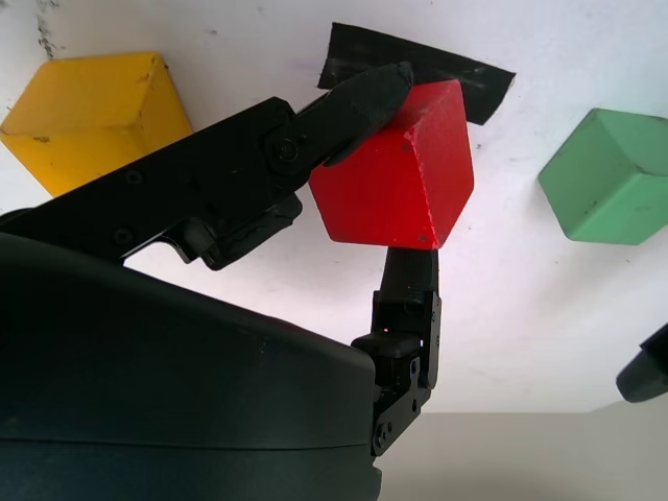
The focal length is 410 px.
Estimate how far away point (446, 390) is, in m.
0.65
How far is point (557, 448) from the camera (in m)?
0.85
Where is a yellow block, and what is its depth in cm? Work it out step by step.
Position in the image: (89, 116)
Edges: (8, 149), (169, 74)
Span in the image = sqrt((169 - 8)**2 + (149 - 74)**2) = 178 px
True span ~ 6.2 cm
Distance = focal length * true span / span in the image = 410 * 6.2 / 178 = 14.3 cm
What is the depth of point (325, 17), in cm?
15.5
